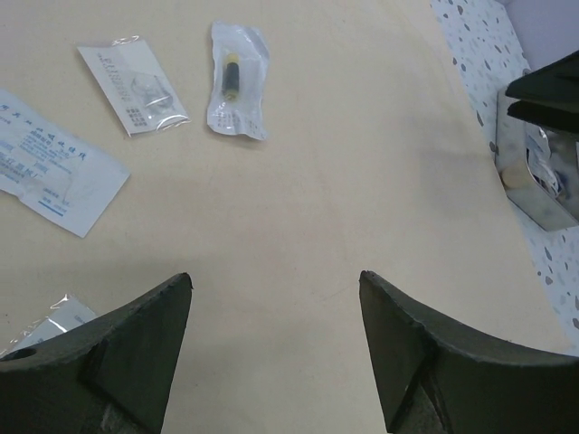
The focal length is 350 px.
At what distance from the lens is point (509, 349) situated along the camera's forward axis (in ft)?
0.234

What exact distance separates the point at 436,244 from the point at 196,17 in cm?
30.6

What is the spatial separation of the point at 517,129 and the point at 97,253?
53.8cm

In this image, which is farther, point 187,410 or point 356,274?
point 356,274

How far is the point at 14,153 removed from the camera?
0.595 feet

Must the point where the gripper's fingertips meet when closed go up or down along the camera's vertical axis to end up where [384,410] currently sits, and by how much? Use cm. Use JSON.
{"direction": "down", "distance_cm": 3.8}

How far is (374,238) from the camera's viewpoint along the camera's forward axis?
317 mm

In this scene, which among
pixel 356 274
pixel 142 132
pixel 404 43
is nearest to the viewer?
pixel 142 132

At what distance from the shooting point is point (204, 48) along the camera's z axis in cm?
28.2

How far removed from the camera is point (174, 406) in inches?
7.65

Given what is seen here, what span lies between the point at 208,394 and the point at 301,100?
248 millimetres

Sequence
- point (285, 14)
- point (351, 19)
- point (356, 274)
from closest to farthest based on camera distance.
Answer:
point (356, 274)
point (285, 14)
point (351, 19)

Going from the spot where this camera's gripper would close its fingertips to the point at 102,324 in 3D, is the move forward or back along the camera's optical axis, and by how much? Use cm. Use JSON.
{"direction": "back", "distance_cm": 5.6}

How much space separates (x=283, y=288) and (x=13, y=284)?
155 mm

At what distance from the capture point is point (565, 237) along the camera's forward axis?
1.795ft

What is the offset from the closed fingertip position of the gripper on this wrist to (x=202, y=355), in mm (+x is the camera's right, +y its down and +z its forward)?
(-48, 57, 62)

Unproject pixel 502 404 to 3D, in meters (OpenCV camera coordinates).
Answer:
(0.032, 0.029, 0.054)

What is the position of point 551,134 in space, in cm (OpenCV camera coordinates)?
(45.3, -15.2, 61.6)

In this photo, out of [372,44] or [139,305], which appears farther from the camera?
[372,44]

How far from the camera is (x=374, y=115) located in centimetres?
37.3

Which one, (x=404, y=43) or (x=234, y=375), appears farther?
(x=404, y=43)

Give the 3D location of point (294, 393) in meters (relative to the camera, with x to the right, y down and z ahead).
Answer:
(-0.001, 0.116, 0.233)

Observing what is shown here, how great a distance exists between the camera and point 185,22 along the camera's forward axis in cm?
28.0

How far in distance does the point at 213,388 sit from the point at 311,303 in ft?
0.293

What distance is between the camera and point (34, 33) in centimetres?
21.6

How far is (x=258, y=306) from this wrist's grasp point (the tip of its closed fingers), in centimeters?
9.8

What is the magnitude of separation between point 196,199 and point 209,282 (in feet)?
0.187
